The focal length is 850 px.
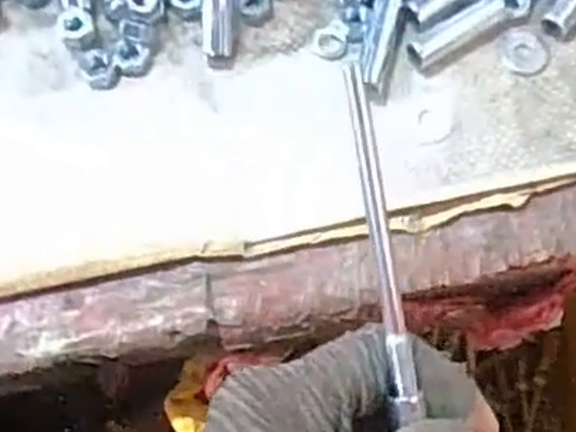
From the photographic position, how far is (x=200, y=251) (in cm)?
31.4

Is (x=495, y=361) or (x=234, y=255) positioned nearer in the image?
(x=234, y=255)

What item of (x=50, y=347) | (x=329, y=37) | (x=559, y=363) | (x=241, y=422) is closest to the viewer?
(x=241, y=422)

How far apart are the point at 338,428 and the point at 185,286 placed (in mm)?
94

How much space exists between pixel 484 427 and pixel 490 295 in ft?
0.24

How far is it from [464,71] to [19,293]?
0.620ft

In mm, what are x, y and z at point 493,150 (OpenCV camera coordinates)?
(79, -25, 324)

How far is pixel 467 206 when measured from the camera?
12.48 inches

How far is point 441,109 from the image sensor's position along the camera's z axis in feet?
1.08

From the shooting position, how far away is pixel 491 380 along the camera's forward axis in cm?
62.1

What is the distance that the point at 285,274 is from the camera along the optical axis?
1.029 feet

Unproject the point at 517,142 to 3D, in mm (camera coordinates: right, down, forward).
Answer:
(89, -28, 326)

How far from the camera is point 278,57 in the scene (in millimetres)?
343

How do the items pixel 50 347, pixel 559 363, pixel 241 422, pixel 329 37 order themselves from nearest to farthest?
pixel 241 422
pixel 50 347
pixel 329 37
pixel 559 363

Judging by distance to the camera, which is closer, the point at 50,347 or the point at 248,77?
the point at 50,347

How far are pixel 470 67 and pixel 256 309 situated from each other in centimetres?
12.7

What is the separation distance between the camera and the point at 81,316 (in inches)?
12.28

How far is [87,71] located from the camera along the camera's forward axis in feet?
1.11

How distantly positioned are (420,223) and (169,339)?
0.10 metres

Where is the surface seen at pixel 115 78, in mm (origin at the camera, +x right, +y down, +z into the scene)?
(-67, -53, 339)

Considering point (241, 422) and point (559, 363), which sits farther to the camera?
point (559, 363)

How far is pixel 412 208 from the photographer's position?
1.044 feet

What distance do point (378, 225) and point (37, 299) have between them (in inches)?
5.61
